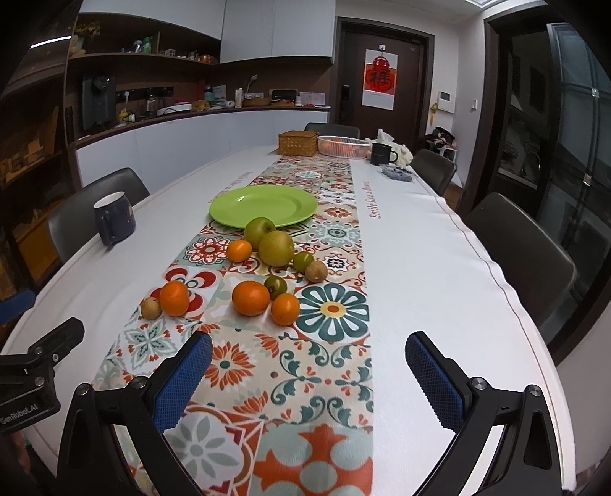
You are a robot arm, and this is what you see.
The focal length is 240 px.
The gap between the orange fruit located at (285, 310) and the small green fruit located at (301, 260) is 70 millimetres.
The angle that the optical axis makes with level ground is 33°.
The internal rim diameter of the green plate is 196 millimetres.
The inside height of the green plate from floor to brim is 16 millimetres.
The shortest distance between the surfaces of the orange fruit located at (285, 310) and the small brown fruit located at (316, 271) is 53 millimetres.
